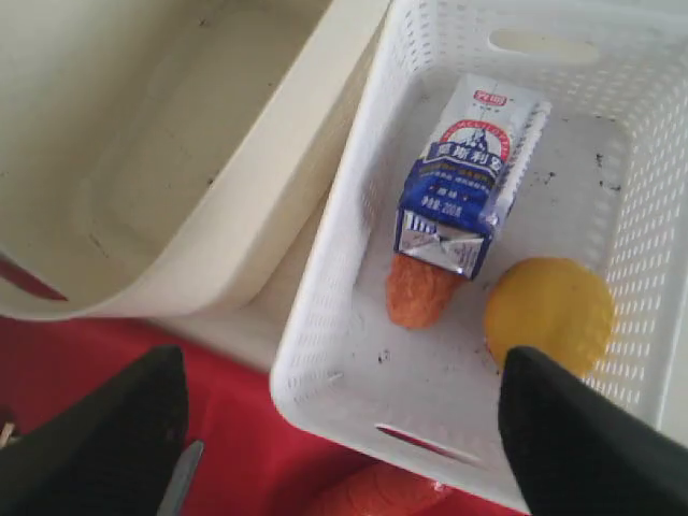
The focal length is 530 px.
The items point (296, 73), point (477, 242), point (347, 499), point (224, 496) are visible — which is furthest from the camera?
point (224, 496)

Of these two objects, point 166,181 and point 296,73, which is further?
point 166,181

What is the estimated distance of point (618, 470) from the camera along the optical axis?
0.238ft

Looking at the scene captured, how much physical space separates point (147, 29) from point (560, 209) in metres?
0.283

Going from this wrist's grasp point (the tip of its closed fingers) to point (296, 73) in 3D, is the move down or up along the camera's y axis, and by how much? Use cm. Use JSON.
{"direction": "up", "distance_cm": 9.4}

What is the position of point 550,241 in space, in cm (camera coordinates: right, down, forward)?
(11.7, 0.2, 29.7)

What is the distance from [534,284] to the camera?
0.247 meters

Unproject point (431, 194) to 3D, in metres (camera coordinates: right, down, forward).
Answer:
(0.041, -0.020, 0.242)

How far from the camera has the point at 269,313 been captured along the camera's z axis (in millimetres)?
319

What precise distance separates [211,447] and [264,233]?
13.2cm

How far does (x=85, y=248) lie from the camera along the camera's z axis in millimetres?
345

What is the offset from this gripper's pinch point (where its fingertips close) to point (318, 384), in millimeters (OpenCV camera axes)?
(-13, 40, 147)

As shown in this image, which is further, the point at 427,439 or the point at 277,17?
the point at 277,17

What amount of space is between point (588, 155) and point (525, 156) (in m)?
0.076

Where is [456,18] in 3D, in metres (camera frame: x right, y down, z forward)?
(0.057, -0.108, 0.264)

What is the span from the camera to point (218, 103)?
354mm

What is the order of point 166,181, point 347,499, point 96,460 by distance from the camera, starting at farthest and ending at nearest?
point 166,181 > point 347,499 > point 96,460

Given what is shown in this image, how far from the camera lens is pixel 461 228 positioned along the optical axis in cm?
23.6

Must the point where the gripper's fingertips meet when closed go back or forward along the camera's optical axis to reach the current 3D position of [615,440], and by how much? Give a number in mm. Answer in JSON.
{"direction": "back", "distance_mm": 40}

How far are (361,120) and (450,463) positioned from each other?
0.153 meters

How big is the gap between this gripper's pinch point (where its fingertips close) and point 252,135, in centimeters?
10.4

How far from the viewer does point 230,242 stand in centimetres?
23.0

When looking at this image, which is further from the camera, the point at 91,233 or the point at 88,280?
the point at 91,233

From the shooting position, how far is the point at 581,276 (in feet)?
0.803

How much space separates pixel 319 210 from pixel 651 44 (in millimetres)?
189

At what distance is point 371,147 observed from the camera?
268 mm

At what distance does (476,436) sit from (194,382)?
0.162m
